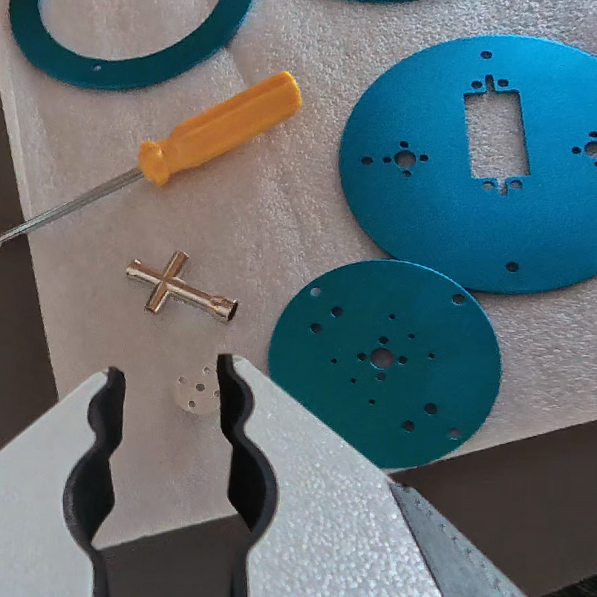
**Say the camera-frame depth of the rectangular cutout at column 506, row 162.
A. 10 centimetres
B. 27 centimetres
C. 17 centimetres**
B. 27 centimetres

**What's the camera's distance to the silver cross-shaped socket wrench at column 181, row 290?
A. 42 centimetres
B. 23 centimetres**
B. 23 centimetres

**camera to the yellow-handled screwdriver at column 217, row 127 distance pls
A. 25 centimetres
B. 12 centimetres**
A. 25 centimetres

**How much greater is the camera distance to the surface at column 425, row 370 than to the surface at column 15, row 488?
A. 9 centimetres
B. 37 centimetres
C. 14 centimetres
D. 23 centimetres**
C. 14 centimetres

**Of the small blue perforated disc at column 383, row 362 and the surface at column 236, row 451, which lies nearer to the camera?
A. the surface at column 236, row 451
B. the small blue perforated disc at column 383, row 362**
A. the surface at column 236, row 451

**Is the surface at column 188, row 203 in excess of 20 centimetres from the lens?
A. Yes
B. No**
A. Yes

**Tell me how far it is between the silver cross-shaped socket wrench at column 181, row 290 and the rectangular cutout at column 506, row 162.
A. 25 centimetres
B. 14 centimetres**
B. 14 centimetres

